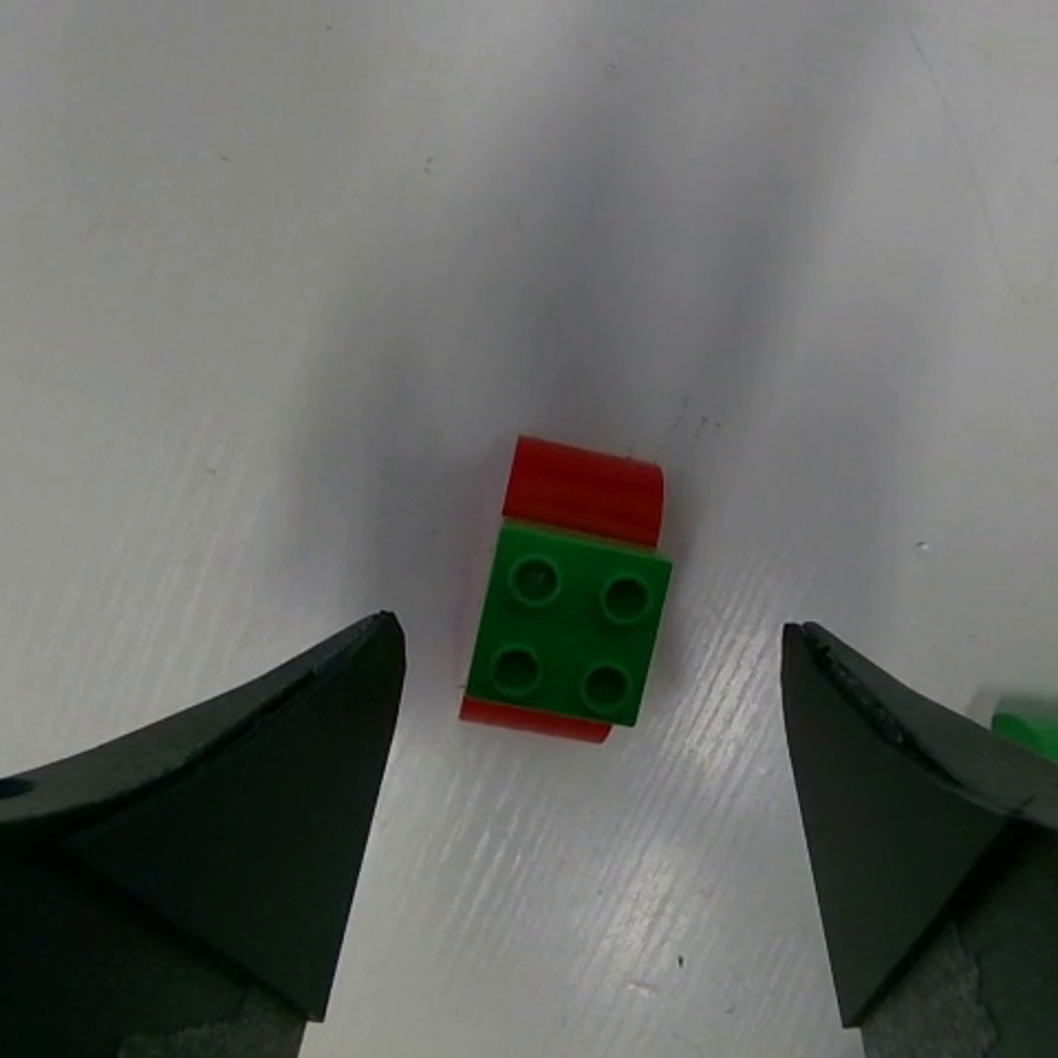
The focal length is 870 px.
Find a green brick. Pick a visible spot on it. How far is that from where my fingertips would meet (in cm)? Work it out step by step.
Where the fingertips would meet: at (588, 637), depth: about 14.9 cm
Green brick: at (574, 605), depth: about 15.1 cm
Forward = object depth - fingertip depth = 15.1 - 14.9 = 0.2 cm
Right of the fingertips: about -0.3 cm
Down from the fingertips: about -0.5 cm
Distance = sqrt(forward^2 + right^2 + down^2) = sqrt(0.2^2 + (-0.3)^2 + (-0.5)^2) = 0.6 cm
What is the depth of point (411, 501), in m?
0.183
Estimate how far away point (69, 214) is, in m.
0.168
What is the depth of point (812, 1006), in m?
0.209
